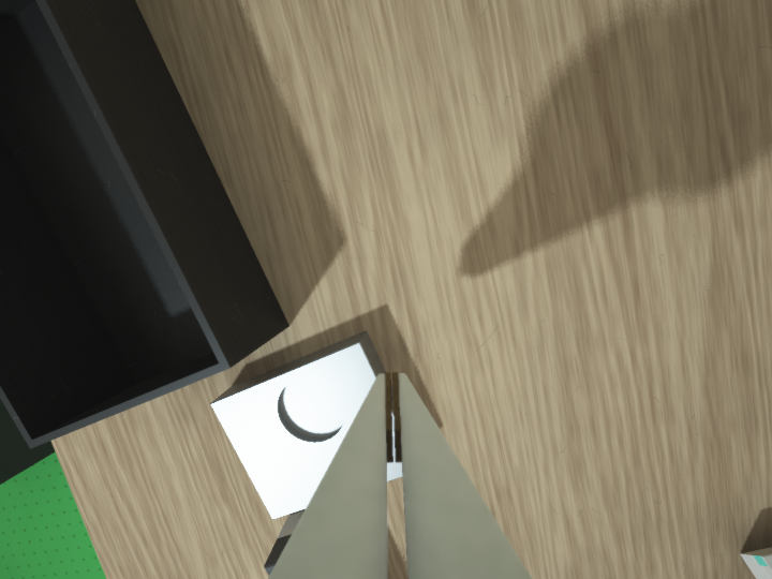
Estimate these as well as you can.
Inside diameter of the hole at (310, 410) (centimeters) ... 3.9 cm
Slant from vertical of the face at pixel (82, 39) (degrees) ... 0 degrees
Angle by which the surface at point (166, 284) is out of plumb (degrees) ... 90 degrees
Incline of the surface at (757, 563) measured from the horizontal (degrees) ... 90 degrees
